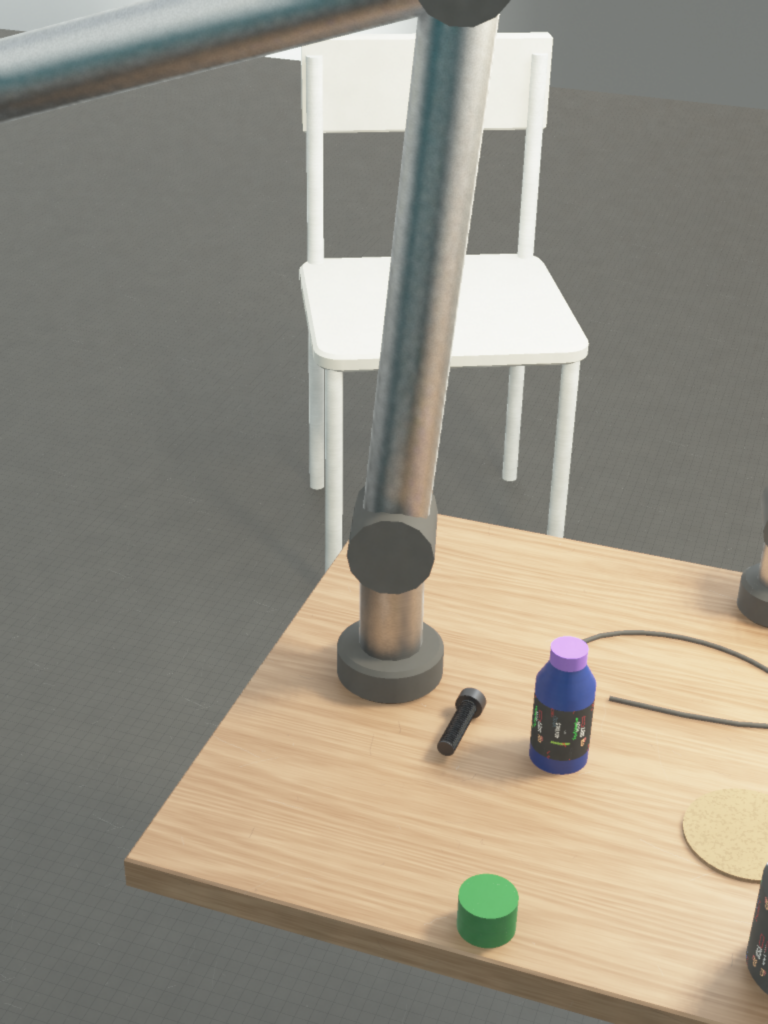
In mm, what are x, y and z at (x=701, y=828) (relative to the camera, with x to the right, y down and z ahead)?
(249, 249, 1133)

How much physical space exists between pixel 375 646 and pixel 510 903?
11.76 inches

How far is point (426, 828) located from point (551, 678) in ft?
0.508

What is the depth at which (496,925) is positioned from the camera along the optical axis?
101.8 centimetres

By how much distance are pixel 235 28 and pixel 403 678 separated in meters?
0.554

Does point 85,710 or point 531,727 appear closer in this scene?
point 531,727

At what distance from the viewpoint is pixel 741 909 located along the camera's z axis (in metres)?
1.066

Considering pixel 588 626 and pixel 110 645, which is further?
pixel 110 645

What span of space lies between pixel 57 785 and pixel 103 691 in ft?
0.717

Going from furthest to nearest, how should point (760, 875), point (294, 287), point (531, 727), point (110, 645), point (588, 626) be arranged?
point (294, 287) → point (110, 645) → point (588, 626) → point (531, 727) → point (760, 875)

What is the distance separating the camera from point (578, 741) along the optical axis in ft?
3.855

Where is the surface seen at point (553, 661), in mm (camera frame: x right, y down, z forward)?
(135, 119, 1151)

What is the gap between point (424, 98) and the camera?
3.325 ft

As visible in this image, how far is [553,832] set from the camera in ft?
3.712

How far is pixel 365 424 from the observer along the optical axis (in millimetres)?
3027

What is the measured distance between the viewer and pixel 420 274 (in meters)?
1.076

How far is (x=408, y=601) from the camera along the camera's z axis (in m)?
1.234
